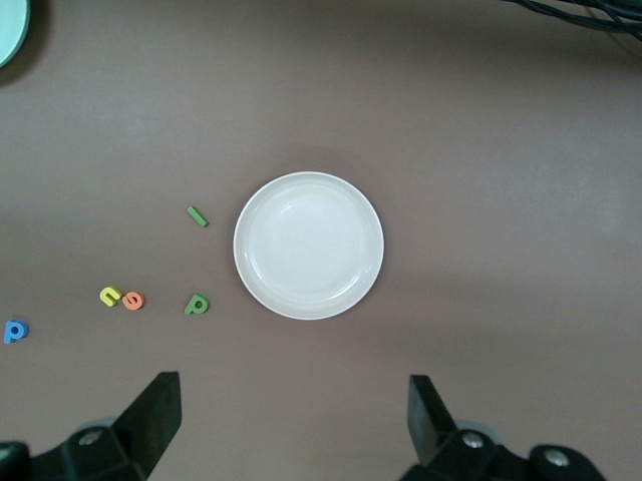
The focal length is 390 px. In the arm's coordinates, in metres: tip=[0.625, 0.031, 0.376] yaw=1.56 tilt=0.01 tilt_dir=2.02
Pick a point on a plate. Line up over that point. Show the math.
Plate: pixel (308, 234)
Spot straight below the gripper: (310, 255)
Error right in the image ~ -0.002 m
Error up in the image ~ 0.028 m
Image right, in the arm's axes = (cos(yaw), sin(yaw)) = (cos(1.56), sin(1.56)) = (0.011, 1.000)
Image up, in the arm's axes = (-sin(yaw), cos(yaw)) = (-1.000, 0.011)
Move = error right * image right + error up * image up = -0.002 * (0.011, 1.000) + 0.028 * (-1.000, 0.011) = (-0.028, -0.002) m
Target = tip + move = (0.625, 0.031) + (-0.028, -0.002) = (0.597, 0.029) m
Length of the move = sqrt((-0.028)**2 + (-0.002)**2) = 0.028 m
Lined up already (within 0.02 m)? 0.028 >= 0.02, so no
